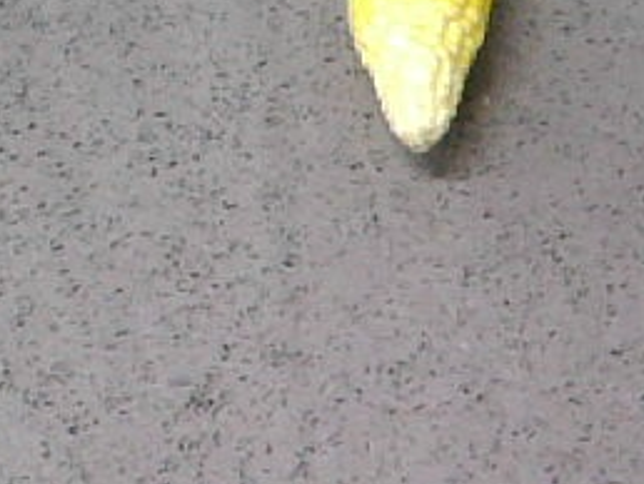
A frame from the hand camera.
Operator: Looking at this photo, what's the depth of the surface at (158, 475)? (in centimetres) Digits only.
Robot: 29.0
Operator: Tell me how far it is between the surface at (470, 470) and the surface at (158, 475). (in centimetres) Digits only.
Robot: 7.4
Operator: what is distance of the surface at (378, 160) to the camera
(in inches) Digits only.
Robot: 13.6
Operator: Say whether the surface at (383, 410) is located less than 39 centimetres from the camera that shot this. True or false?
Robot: true
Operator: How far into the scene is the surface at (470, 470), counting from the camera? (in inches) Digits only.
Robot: 11.3
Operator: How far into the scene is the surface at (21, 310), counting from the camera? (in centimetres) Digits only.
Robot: 31.8
